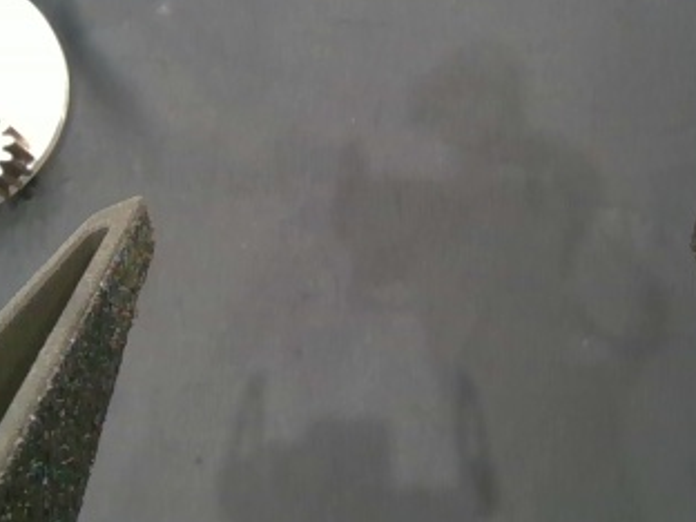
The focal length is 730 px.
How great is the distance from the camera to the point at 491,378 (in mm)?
359

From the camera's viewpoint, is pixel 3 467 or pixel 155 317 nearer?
pixel 3 467

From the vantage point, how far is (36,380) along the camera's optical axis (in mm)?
85

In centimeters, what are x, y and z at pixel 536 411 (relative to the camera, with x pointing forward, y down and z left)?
(35.7, 7.4, -9.3)

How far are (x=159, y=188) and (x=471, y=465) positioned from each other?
210mm

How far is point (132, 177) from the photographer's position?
1.231 ft

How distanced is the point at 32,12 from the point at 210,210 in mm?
143

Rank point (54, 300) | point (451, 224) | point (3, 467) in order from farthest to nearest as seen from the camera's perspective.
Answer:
point (451, 224) > point (54, 300) > point (3, 467)

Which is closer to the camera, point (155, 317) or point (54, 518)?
point (54, 518)

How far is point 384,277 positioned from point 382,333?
1.11 inches

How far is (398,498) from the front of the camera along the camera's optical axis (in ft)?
1.15

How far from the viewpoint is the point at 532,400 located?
0.36 m

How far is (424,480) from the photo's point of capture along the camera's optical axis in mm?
350

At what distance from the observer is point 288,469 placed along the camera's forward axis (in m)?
0.35

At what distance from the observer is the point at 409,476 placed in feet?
1.15

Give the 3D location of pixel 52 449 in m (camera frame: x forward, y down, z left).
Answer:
(0.085, 0.022, 0.035)

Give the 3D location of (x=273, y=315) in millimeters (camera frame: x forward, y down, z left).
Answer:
(364, 27, 37)

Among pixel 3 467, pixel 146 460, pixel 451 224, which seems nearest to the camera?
pixel 3 467

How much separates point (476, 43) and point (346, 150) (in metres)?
0.09

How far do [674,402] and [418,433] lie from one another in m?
0.13

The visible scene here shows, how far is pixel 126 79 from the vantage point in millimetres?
385

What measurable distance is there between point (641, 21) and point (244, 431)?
30.5 centimetres
